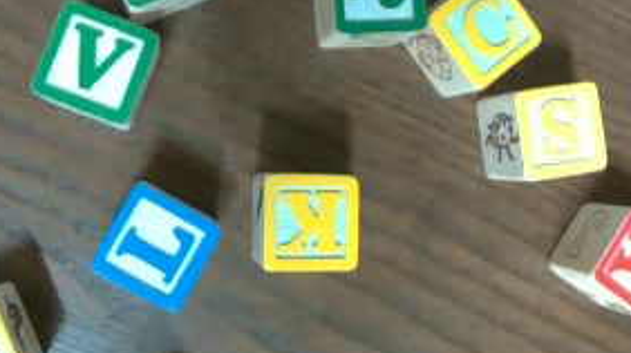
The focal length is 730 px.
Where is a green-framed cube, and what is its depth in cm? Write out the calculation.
Location: (101, 52)
Edges: (48, 45), (146, 84)
Apparent size = sqrt((146 - 48)^2 + (84 - 45)^2) = 105 px
Physical size: about 3.1 cm
Distance = focal length * physical size / apparent size = 730 * 3.1 / 105 = 21.6 cm
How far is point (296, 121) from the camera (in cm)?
25.6
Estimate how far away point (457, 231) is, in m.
0.266
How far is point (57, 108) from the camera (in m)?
0.243
